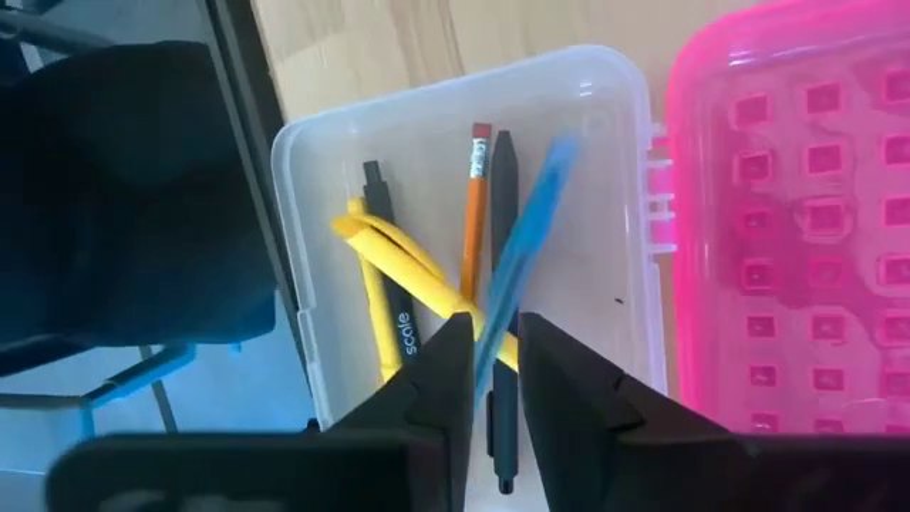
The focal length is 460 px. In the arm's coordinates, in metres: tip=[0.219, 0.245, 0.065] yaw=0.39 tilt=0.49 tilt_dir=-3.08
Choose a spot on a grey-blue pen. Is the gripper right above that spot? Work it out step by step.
Grey-blue pen: pixel (515, 263)
Where the gripper would land: (564, 274)
Gap right in the image ≈ -0.014 m
Gap up in the image ≈ 0.006 m
Image right, in the arm's axes = (cos(yaw), sin(yaw)) = (cos(0.39), sin(0.39)) = (0.925, 0.380)
Image up, in the arm's axes = (-sin(yaw), cos(yaw)) = (-0.380, 0.925)
Move = gap right · image right + gap up · image up = -0.014 · (0.925, 0.380) + 0.006 · (-0.380, 0.925) = (-0.015, 0.000) m
New position = tip + move = (0.219, 0.245) + (-0.015, 0.000) = (0.204, 0.245) m
Distance to move = √((-0.015)² + 0.000²) = 0.015 m
Lined up (within 0.02 m)? 0.015 < 0.02, so yes
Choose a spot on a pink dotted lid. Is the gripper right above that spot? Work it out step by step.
Pink dotted lid: pixel (796, 214)
Where the gripper would land: (564, 274)
Gap right in the image ≈ 0.066 m
Gap up in the image ≈ 0.025 m
Image right, in the arm's axes = (cos(yaw), sin(yaw)) = (cos(0.39), sin(0.39)) = (0.925, 0.380)
Image up, in the arm's axes = (-sin(yaw), cos(yaw)) = (-0.380, 0.925)
Move = gap right · image right + gap up · image up = 0.066 · (0.925, 0.380) + 0.025 · (-0.380, 0.925) = (0.052, 0.048) m
New position = tip + move = (0.219, 0.245) + (0.052, 0.048) = (0.271, 0.293) m
Distance to move = √(0.052² + 0.048²) = 0.071 m
Lined up (within 0.02 m)? 0.071 ≥ 0.02, so no
